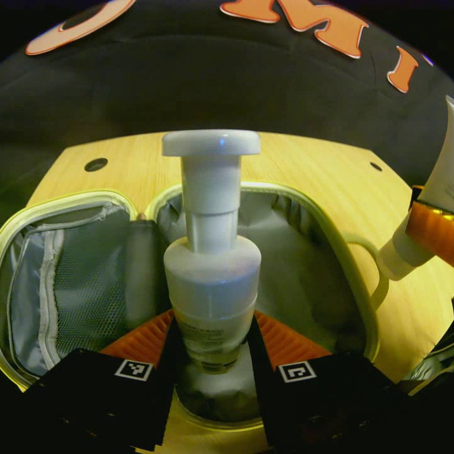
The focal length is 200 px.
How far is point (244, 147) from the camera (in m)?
0.07
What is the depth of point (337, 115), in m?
0.45
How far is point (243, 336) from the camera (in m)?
0.11
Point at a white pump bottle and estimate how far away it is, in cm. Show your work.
Location: (212, 259)
Edge pixels: (165, 251), (259, 251)
Span in the image = 259 − 165 = 94 px
Actual span ≈ 4.5 cm
Distance from the camera = focal length × actual span / span in the image = 200 × 4.5 / 94 = 9.6 cm
